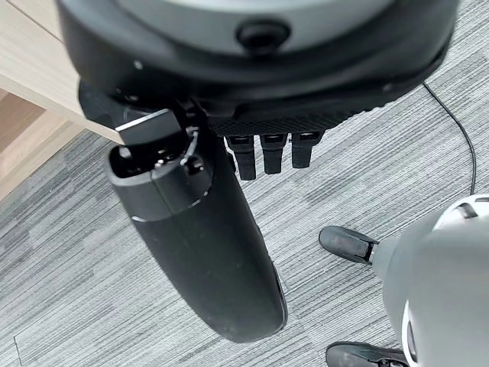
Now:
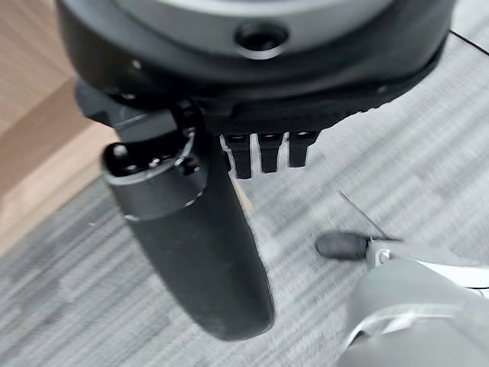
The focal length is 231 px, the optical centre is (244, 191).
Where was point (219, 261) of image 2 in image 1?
on the gripper
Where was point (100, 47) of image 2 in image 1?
on the gripper
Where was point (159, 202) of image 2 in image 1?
on the gripper
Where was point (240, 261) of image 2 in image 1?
on the gripper
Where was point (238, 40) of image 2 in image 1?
on the gripper
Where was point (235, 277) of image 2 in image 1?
on the gripper
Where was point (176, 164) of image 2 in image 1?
moved
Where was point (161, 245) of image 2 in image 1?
on the gripper
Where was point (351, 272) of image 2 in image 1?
hidden
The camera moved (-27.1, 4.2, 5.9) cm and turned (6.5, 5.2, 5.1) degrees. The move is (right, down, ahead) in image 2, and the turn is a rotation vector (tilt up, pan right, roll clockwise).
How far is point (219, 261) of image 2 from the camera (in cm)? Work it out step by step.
Match in image 1: it moves with the camera, so can't triangulate
Estimated depth ≈ 7.5 cm
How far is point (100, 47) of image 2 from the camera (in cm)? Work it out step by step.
Match in image 1: it moves with the camera, so can't triangulate
Estimated depth ≈ 4.7 cm
